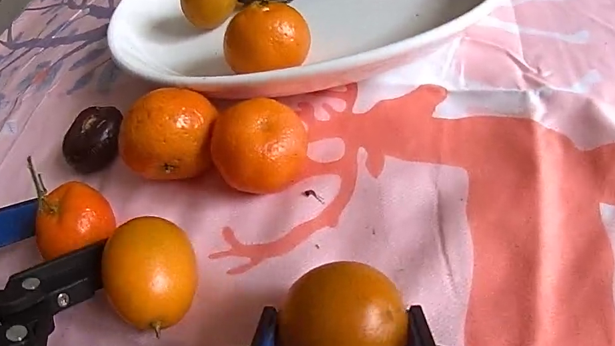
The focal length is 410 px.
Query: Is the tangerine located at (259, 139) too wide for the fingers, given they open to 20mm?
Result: Yes.
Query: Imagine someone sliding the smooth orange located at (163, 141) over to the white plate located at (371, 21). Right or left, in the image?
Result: Right.
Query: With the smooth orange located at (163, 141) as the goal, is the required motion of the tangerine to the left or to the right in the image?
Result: Left.
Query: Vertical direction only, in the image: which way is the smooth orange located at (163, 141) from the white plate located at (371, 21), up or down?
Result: Down.
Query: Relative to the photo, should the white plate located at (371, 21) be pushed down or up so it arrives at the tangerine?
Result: Down.
